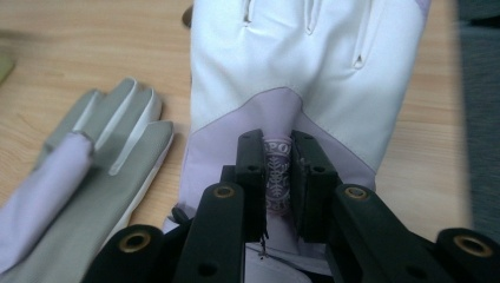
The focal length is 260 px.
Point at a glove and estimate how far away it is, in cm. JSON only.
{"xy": [302, 63], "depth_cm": 9.7}
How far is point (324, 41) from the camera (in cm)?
9.8
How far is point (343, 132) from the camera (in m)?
0.110
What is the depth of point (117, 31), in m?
0.313
